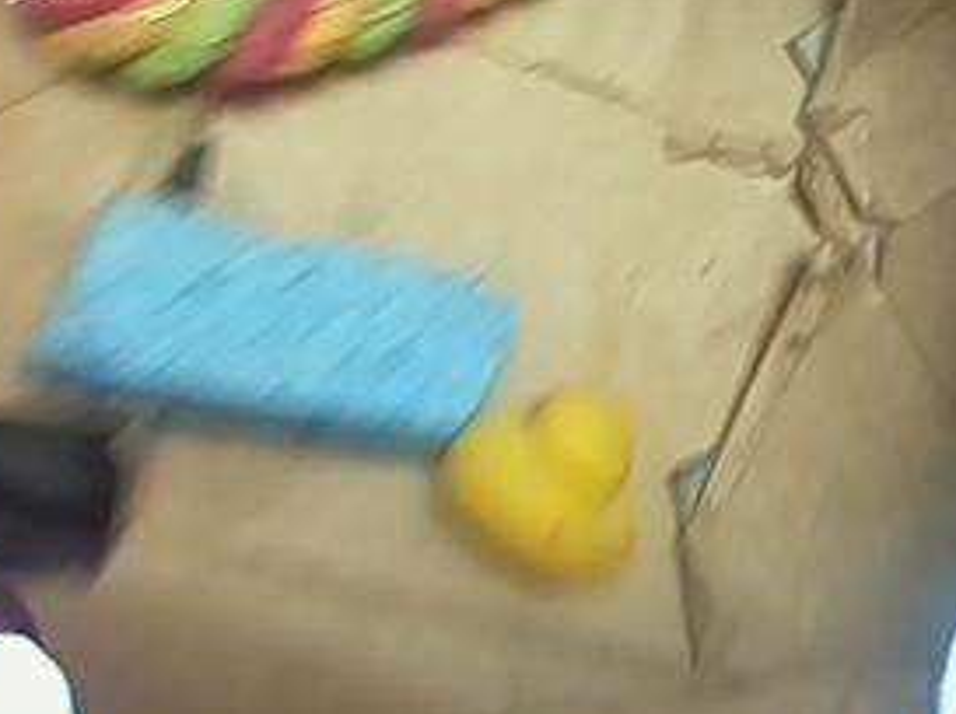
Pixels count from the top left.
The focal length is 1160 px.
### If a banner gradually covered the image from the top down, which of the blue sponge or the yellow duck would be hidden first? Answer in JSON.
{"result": "the blue sponge"}

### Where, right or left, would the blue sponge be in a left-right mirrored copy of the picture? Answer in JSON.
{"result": "right"}

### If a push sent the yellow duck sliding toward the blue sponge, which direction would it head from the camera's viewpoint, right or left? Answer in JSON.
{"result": "left"}

